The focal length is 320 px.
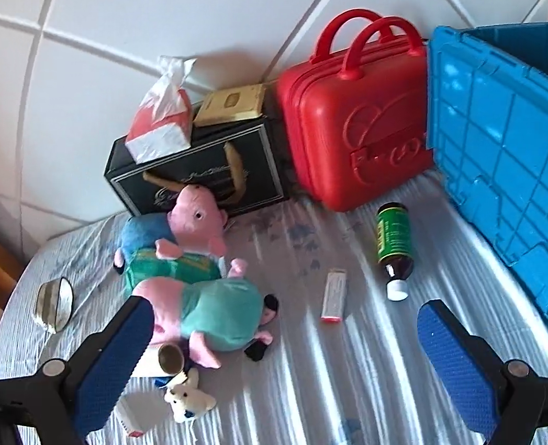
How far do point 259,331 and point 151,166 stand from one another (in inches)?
11.60

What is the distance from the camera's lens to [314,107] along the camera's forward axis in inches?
15.28

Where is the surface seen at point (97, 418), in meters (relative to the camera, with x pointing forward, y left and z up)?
(0.069, 0.050, -0.056)

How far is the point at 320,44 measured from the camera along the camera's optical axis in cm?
41.2

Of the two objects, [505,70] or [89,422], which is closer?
[89,422]

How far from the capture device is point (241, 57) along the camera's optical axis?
50.1 cm

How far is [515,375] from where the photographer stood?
0.06 meters

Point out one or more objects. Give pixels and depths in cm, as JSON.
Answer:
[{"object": "teal dress", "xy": [205, 315], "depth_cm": 38.3}, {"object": "small white plush dog", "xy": [187, 398], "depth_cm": 35.7}, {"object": "black gift box", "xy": [200, 173], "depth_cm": 50.4}, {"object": "striped blue-and-white bedcloth", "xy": [336, 430], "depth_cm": 32.7}, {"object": "cardboard tube", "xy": [171, 357], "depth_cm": 38.2}, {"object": "big blue plastic crate", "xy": [545, 179], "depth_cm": 22.7}]

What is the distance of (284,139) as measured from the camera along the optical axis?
0.52 m

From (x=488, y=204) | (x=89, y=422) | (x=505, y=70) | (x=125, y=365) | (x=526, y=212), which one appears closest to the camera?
(x=89, y=422)

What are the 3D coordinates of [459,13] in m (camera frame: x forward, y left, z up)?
(0.470, -0.377, 0.423)

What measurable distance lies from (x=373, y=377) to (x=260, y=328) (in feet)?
0.57

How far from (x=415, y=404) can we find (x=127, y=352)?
368 mm

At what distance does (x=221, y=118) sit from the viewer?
18.29 inches

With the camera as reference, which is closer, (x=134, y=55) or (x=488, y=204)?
(x=488, y=204)

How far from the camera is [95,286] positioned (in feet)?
1.82

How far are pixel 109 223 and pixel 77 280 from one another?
0.15m

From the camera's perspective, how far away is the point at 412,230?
487 mm
